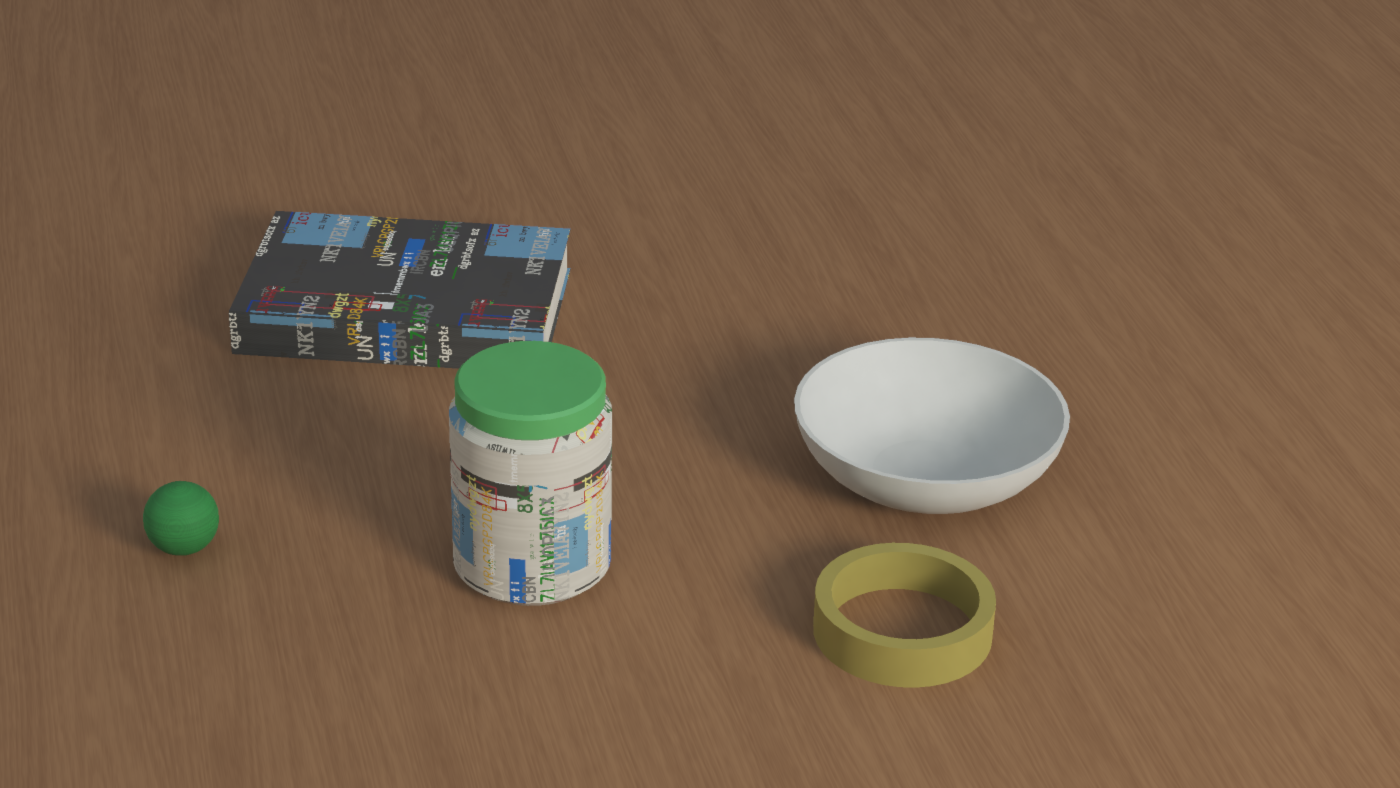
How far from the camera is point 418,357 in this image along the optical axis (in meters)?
1.587

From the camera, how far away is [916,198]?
1.790m

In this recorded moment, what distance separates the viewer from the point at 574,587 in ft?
4.539

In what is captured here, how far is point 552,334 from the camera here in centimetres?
162.3

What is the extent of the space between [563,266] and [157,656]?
1.426 feet

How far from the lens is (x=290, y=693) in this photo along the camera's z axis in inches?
52.00

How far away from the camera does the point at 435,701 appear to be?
1.318m

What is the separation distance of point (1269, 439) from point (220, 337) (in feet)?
2.062

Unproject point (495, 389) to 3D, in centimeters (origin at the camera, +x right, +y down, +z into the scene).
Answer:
(-10.4, -0.2, 134.5)

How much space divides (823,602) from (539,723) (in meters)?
0.160

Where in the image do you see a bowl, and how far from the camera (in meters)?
(931,423), 1.537 meters

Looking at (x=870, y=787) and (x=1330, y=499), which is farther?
(x=1330, y=499)

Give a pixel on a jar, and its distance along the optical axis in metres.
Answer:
(531, 472), 1.337 metres

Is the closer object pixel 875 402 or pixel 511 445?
pixel 511 445

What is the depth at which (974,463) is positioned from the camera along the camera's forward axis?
150.6 centimetres

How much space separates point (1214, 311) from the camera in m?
1.669

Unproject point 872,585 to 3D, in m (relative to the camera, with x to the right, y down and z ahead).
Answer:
(0.091, 0.101, 1.404)

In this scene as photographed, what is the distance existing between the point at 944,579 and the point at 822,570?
6.7 centimetres

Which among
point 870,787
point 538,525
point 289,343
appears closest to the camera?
point 870,787
